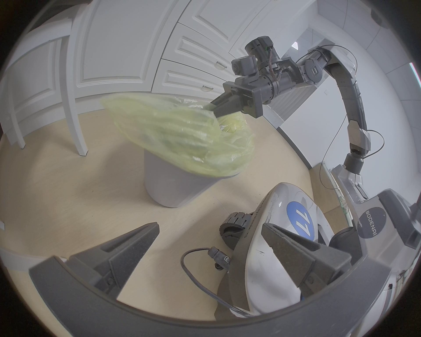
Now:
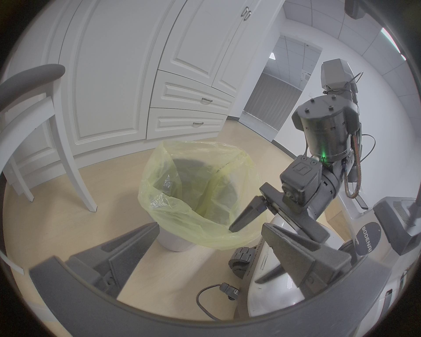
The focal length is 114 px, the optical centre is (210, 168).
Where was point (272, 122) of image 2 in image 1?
[280, 111]
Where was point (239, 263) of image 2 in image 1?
[231, 229]
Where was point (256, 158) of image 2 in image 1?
[260, 138]
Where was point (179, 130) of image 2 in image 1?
[186, 90]
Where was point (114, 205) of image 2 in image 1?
[106, 150]
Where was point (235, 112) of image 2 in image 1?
hidden
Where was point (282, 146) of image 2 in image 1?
[286, 135]
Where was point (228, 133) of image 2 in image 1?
hidden
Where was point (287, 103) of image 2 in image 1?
[300, 96]
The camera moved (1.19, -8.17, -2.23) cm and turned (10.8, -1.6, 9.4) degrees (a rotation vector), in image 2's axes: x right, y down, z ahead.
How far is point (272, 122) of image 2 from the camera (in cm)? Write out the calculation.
In image 1: (280, 111)
Lens distortion: too large to triangulate
Depth ≈ 494.7 cm
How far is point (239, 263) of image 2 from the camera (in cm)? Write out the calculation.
In image 1: (231, 229)
Lens distortion: too large to triangulate
Depth ≈ 27.8 cm
